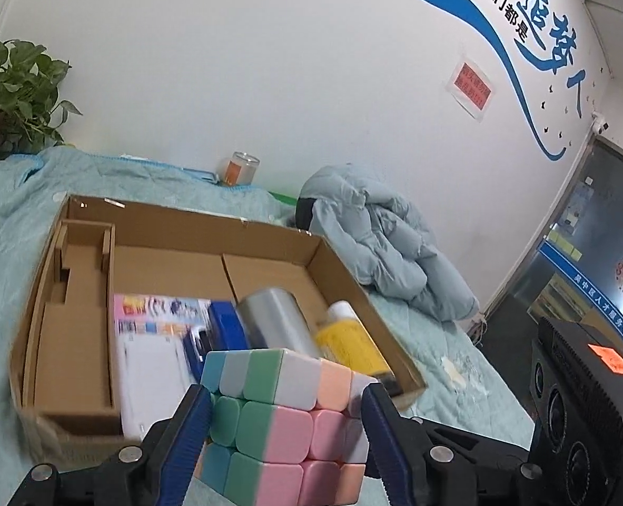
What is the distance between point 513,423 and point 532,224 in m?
2.296

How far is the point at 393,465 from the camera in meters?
0.072

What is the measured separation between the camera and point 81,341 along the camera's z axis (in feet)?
0.858

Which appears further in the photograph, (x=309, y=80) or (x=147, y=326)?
(x=309, y=80)

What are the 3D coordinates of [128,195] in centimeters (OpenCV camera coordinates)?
(-44.0, -15.6, 69.5)

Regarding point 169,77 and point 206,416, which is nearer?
point 206,416

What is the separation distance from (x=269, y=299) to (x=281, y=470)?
1.032 feet

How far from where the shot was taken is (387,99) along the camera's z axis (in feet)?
3.837

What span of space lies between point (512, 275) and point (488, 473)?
10.236 ft

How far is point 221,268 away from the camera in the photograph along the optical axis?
22.67 inches

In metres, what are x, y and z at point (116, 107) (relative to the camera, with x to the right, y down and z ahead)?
(-0.555, -0.460, 0.765)

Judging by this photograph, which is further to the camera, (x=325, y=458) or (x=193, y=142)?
(x=193, y=142)

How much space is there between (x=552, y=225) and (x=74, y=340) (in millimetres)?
3240

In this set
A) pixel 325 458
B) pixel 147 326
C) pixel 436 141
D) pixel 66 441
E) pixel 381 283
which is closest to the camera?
pixel 325 458

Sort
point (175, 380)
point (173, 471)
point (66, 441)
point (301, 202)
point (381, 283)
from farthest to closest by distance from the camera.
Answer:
point (301, 202) → point (381, 283) → point (175, 380) → point (66, 441) → point (173, 471)

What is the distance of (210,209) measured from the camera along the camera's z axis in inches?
31.78

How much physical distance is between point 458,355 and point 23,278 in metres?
0.911

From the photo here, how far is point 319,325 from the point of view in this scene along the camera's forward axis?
1.829 ft

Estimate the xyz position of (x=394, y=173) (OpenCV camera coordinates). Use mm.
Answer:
(372, -363, 1396)

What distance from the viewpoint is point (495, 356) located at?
2.599 metres

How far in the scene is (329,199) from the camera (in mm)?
807

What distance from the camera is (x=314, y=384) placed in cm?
10.3

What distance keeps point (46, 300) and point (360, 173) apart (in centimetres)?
79.0
